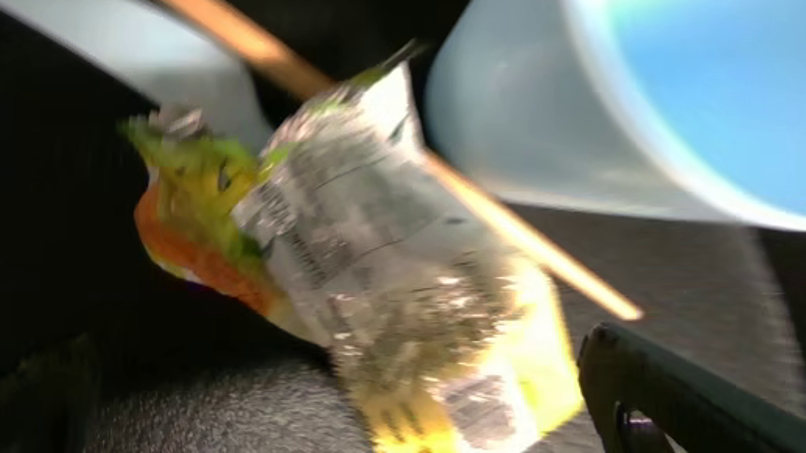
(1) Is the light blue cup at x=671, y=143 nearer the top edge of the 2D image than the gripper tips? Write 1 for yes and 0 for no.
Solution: 1
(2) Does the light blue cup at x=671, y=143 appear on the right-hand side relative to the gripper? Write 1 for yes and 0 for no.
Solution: 1
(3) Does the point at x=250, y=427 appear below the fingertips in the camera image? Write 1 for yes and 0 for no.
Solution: 1
